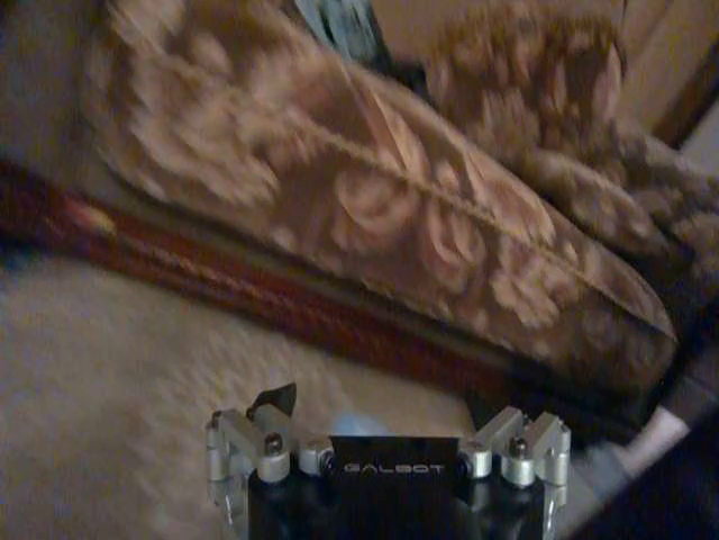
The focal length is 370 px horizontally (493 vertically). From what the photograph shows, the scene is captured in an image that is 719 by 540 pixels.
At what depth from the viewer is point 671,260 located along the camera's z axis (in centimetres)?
99.5

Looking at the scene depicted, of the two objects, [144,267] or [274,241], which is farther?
[144,267]

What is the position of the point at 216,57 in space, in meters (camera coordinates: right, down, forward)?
(-0.198, -0.214, 0.481)

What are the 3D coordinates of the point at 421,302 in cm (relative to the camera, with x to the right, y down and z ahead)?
(10.4, 3.9, 67.8)

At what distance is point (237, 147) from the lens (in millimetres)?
511

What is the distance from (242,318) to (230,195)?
13.82 inches

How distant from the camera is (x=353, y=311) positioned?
788 millimetres

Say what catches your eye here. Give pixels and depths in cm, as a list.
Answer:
- sofa (392,213): 60.0 cm

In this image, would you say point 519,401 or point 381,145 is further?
point 519,401

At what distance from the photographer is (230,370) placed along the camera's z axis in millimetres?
738

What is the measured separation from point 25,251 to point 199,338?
322mm

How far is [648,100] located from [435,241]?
2.647 metres

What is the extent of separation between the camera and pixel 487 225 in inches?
25.84

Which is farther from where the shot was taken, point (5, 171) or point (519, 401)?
point (519, 401)

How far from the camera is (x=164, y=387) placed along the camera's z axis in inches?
25.46

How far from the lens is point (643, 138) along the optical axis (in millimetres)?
1299

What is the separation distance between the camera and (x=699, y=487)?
508 mm

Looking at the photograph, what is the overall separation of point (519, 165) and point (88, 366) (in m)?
1.154
